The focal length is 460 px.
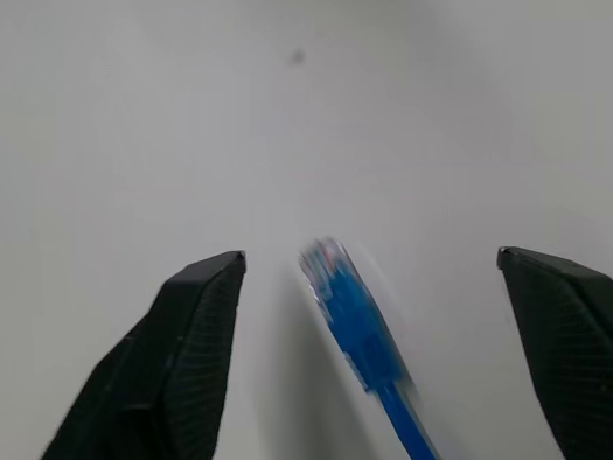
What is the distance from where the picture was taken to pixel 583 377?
0.227 feet

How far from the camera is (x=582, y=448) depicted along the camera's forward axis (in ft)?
0.229

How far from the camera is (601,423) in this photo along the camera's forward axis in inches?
2.55

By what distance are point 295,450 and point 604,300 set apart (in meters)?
0.080

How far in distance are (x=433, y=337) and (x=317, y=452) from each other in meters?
0.041

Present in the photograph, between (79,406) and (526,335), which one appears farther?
(526,335)

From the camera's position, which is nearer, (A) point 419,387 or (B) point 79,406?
(B) point 79,406

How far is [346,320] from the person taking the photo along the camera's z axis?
0.382 ft

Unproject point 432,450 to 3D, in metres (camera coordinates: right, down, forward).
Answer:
(0.029, 0.051, 0.106)

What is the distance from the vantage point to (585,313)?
69 millimetres

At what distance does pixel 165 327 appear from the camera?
0.069 m

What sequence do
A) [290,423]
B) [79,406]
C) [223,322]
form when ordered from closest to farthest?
1. [79,406]
2. [223,322]
3. [290,423]

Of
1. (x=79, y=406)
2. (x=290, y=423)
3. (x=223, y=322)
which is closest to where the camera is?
(x=79, y=406)

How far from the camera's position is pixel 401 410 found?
0.356 feet

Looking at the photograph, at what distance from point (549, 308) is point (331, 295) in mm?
54

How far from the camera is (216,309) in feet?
0.268

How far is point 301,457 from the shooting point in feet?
0.379

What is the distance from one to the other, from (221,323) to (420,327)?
0.174 feet

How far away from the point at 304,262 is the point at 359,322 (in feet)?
0.074

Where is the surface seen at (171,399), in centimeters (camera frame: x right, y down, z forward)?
(-1.8, 2.3, 6.3)

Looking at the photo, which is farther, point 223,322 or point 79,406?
point 223,322

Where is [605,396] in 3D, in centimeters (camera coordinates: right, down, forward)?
(4.3, 2.4, 6.4)

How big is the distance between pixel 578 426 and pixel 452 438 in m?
0.040
